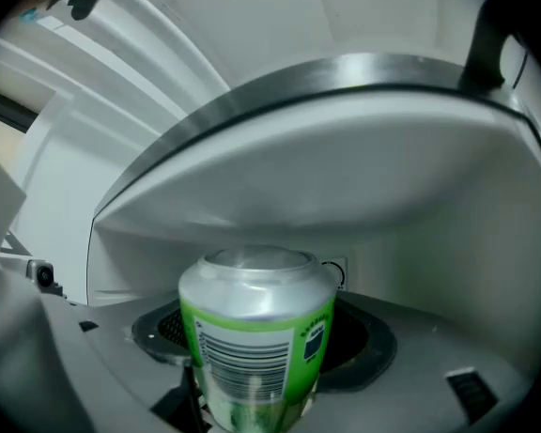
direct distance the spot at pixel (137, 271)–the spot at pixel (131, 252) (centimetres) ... 4
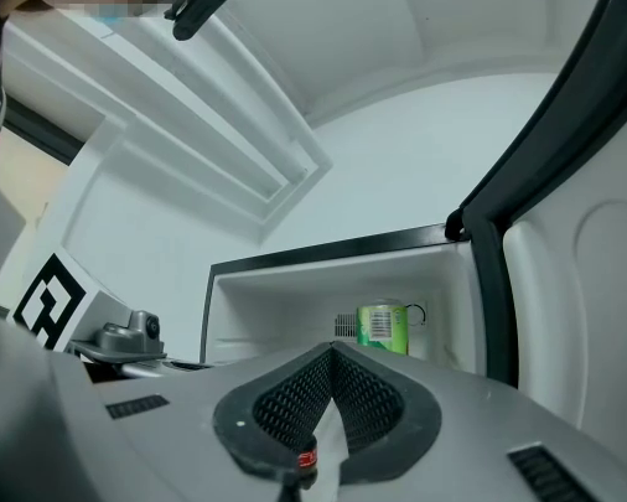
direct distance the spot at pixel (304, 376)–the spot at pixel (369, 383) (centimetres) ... 3
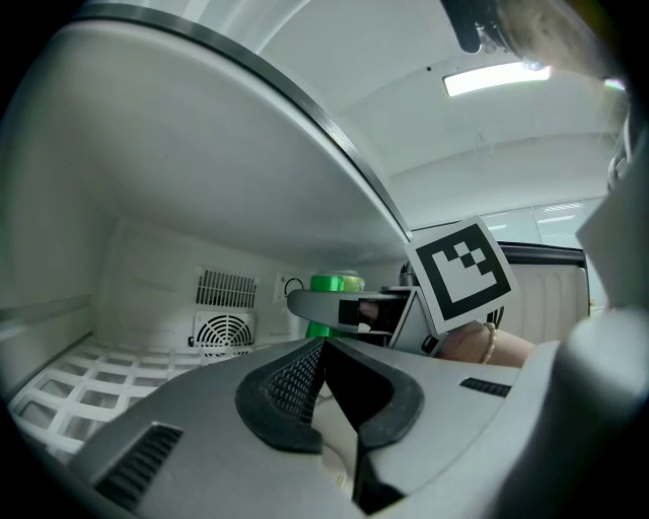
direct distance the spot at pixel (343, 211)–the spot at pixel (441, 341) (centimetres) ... 11
